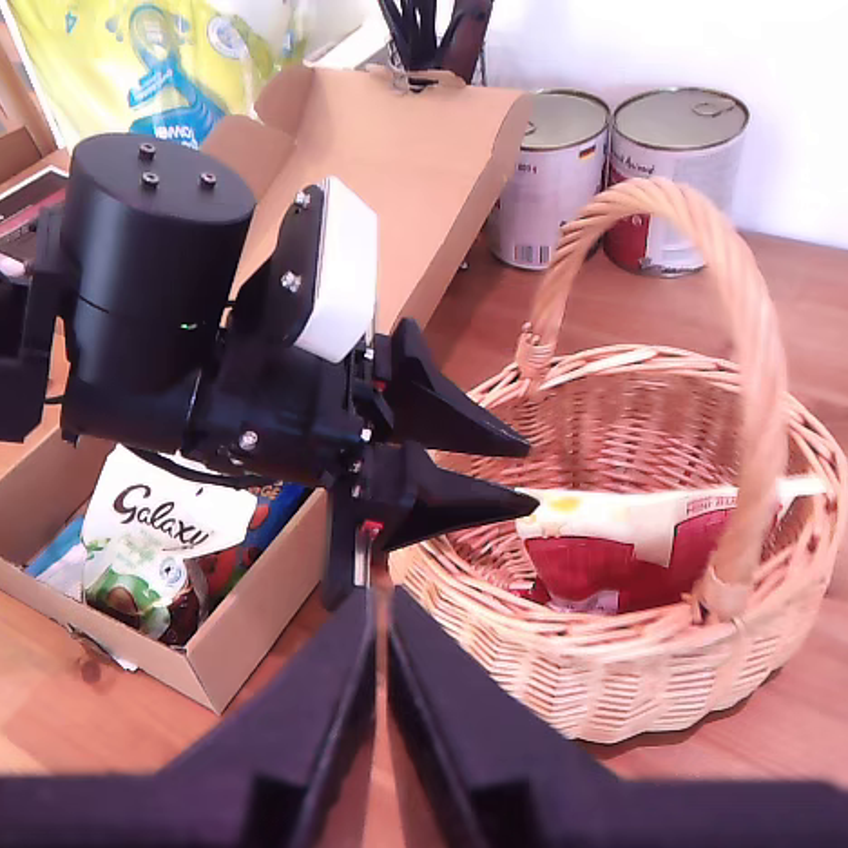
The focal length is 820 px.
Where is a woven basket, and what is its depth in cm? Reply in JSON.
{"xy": [627, 417], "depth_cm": 48.2}
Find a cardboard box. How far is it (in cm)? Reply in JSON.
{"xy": [430, 154], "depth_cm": 61.3}
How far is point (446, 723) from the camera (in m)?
0.087
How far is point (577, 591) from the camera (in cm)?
39.5
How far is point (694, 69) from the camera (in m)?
0.655
